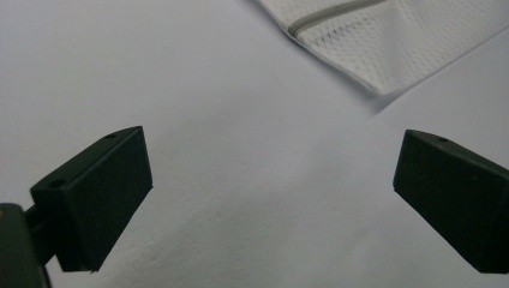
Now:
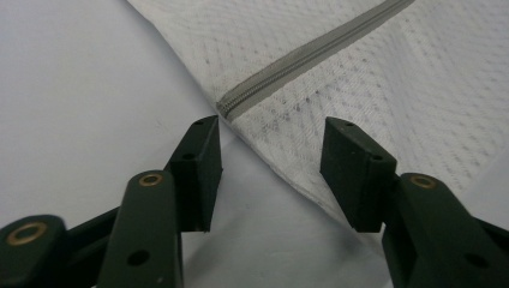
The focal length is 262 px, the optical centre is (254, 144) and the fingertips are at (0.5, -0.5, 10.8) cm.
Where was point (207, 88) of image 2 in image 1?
[282, 20]
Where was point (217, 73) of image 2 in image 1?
[289, 13]
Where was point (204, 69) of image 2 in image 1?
[281, 11]
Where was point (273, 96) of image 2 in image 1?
[325, 22]
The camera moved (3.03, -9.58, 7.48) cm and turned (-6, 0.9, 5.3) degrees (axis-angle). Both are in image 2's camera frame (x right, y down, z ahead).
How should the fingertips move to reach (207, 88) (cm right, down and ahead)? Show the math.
In image 1: (282, 20)
Lens distortion: small
Without the rotation = (282, 20) rotated by (6, -0.9, -5.3) degrees = (266, -17)
Shift in y = -17 - 88 = -105 px
Pixels from centre = -17 - 144 = -161 px
Depth = (focal length * move down - pixels from centre * move ahead) / shift = (262 * (-9.58) - (-161) * 7.48) / (-105) = (-2509.96 - (-1204.28)) / (-105) = -1305.68 / (-105) = 12.4 cm
Right of the camera = (x - centre x) * depth / focal length = (207 - 254) * 12.4 / 262 = -2.2 cm
Down from the camera = (y - centre y) * depth / focal length = (88 - 144) * 12.4 / 262 = -2.7 cm
From the fingertips = (right, down, depth) - fingertips = (-2.2, -2.7, 12.4) - (0.5, -0.5, 10.8) = (-2.7, -2.2, 1.6) cm
Would the fingertips close on that exact spot? no
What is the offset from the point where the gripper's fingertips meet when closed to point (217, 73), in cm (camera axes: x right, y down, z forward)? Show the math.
In image 1: (289, 13)
Lens distortion: small
Without the rotation = (289, 13) rotated by (6, -0.9, -5.3) degrees = (273, -26)
Shift in y = -26 - 73 = -99 px
Pixels from centre = -26 - 144 = -170 px
Depth = (focal length * move down - pixels from centre * move ahead) / shift = (262 * (-9.58) - (-170) * 7.48) / (-99) = (-2509.96 - (-1271.6)) / (-99) = -1238.36 / (-99) = 12.5 cm
Right of the camera = (x - centre x) * depth / focal length = (217 - 254) * 12.5 / 262 = -1.8 cm
Down from the camera = (y - centre y) * depth / focal length = (73 - 144) * 12.5 / 262 = -3.4 cm
From the fingertips = (right, down, depth) - fingertips = (-1.8, -3.4, 12.5) - (0.5, -0.5, 10.8) = (-2.3, -2.9, 1.7) cm
Would the fingertips close on that exact spot? no
